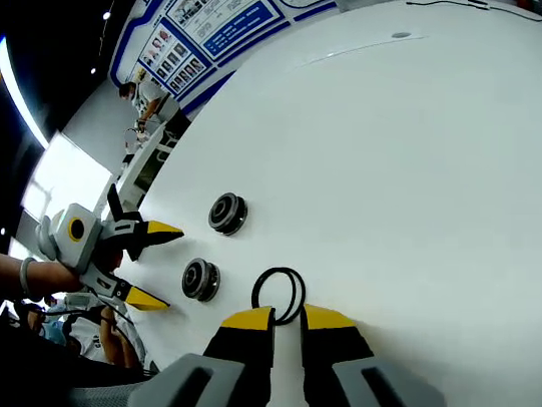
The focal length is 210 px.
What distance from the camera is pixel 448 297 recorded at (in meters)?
0.076

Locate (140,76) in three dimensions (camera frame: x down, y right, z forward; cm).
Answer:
(-214.1, -225.9, 262.2)

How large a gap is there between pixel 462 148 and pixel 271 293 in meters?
0.186

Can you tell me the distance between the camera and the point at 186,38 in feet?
6.234

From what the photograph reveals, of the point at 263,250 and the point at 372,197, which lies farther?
the point at 263,250

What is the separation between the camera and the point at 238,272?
182 millimetres

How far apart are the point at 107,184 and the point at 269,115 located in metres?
4.107

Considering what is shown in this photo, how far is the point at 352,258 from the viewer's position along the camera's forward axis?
0.127 meters

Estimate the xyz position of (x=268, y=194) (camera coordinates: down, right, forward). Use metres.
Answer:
(-0.008, -0.002, 0.212)

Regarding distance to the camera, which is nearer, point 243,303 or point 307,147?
point 243,303

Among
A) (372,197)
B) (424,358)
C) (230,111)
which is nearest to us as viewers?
(424,358)

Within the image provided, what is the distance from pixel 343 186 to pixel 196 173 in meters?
0.286

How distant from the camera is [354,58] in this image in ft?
0.898

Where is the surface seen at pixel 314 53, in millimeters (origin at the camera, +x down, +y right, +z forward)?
(-348, 92, 394)

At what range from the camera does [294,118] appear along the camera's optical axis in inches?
10.48

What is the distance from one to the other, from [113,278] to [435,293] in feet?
0.968

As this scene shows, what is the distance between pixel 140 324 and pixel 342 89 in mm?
453

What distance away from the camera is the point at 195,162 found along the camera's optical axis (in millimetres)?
410

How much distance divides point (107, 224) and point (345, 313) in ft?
0.975

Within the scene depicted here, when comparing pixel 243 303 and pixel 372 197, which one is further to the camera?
pixel 243 303

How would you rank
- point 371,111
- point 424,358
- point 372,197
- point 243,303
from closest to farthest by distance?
point 424,358
point 372,197
point 243,303
point 371,111

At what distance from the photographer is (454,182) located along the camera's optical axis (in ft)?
0.338

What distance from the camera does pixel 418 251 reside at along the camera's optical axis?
0.102 m
